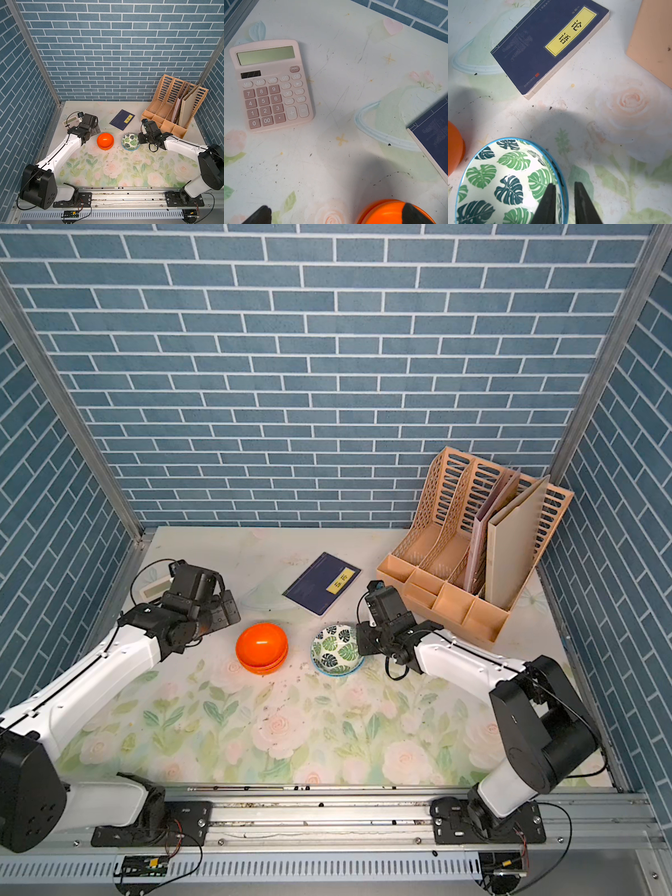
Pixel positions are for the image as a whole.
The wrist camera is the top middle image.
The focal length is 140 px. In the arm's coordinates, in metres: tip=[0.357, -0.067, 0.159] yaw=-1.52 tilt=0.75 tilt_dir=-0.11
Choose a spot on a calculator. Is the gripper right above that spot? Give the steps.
Calculator: at (272, 83)
Going straight down, the gripper lands at: (324, 181)
Error right in the picture ≈ -0.098 m
Error up in the picture ≈ 0.157 m
Picture right, in the arm's axes = (cos(yaw), sin(yaw)) = (cos(-1.52), sin(-1.52)) = (0.051, -0.999)
Picture up, in the arm's axes = (-sin(yaw), cos(yaw)) = (0.999, 0.051)
Move = error right * picture right + error up * picture up = -0.098 * (0.051, -0.999) + 0.157 * (0.999, 0.051) = (0.152, 0.106) m
New position = tip + move = (0.357, -0.067) + (0.152, 0.106) = (0.509, 0.039) m
Distance to move = sqrt(0.152^2 + 0.106^2) = 0.185 m
Lined up (within 0.02 m)? 0.185 >= 0.02, so no
